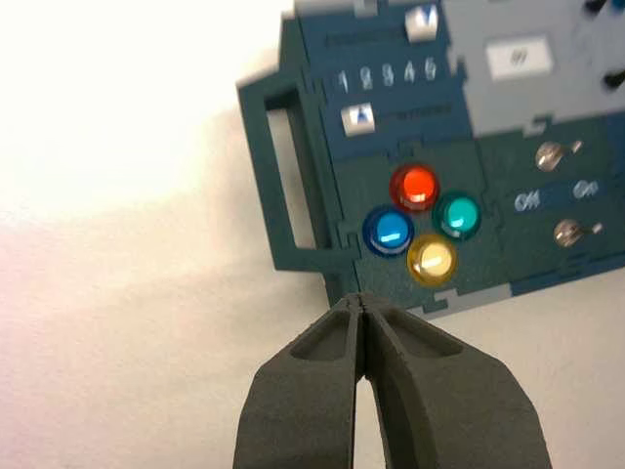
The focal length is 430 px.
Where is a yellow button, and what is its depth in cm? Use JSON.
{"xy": [431, 259], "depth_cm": 26.5}
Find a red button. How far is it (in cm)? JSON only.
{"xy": [415, 185], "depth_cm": 26.6}
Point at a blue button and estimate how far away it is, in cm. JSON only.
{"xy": [389, 231], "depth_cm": 26.1}
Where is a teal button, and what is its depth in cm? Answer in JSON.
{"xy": [457, 215], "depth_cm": 26.9}
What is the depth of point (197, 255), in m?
0.33
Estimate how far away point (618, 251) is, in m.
0.30
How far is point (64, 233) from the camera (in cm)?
31.8
